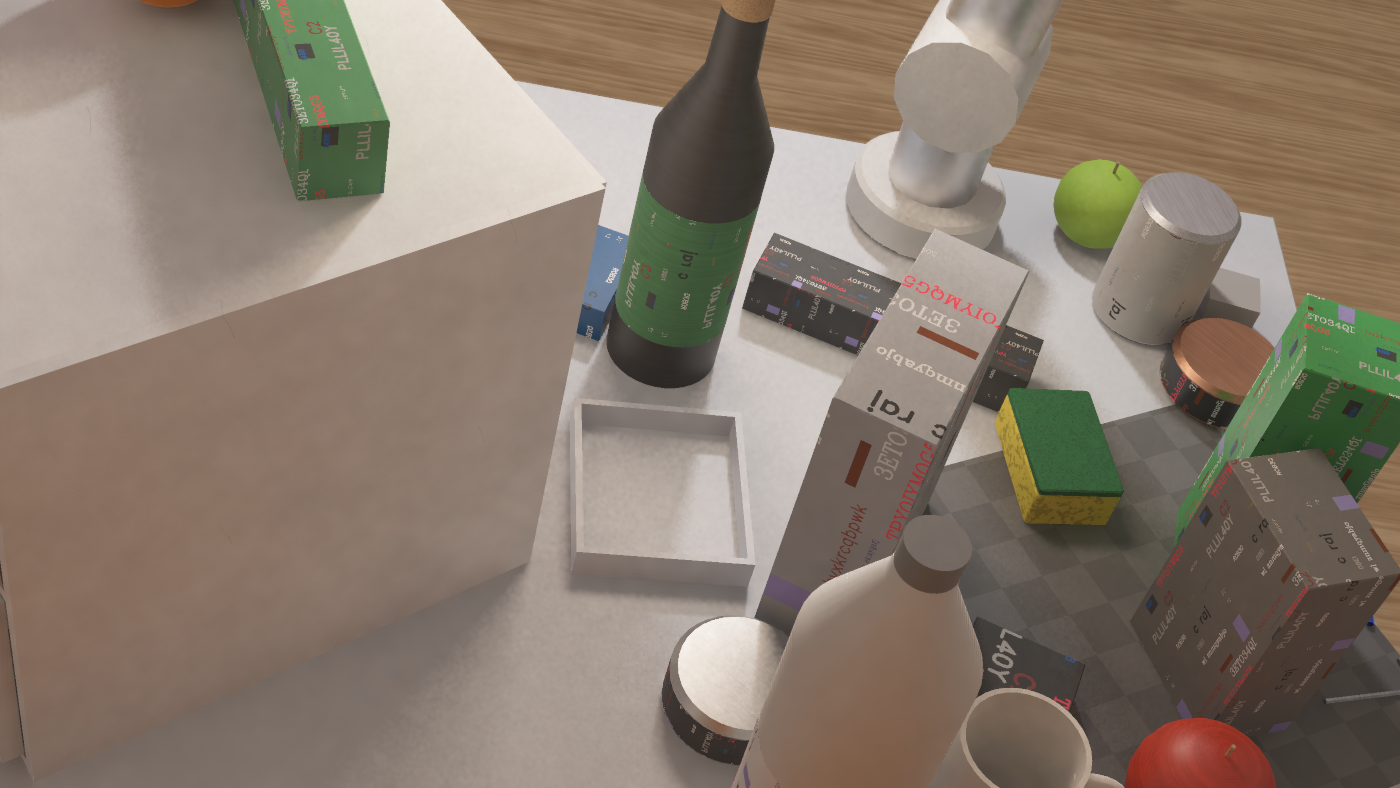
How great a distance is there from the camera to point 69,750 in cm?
97.6

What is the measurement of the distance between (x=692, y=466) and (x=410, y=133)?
14.31 inches

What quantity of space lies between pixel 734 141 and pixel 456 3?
1949 millimetres

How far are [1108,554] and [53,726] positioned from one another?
660mm

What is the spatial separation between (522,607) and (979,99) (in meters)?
0.478

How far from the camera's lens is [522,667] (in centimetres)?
108.2

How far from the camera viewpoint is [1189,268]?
131.6cm

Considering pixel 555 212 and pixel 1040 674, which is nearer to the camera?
pixel 555 212

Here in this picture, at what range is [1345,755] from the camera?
1.152 metres

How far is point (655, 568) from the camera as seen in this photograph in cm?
113.4

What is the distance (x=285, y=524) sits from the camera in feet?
3.125

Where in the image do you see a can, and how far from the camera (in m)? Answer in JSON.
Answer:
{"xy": [1165, 257], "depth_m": 1.314}

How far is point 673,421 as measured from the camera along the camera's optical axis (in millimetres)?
1217

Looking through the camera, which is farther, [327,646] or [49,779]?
[327,646]

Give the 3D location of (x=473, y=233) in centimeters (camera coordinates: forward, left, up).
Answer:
(88.1, 10.6, 7.5)

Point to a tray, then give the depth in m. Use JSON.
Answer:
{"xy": [659, 494], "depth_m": 1.186}

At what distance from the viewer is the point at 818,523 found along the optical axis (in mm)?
1042

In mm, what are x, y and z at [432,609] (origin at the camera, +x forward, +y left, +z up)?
(1097, 157, -126)

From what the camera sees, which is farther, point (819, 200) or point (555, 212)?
point (819, 200)
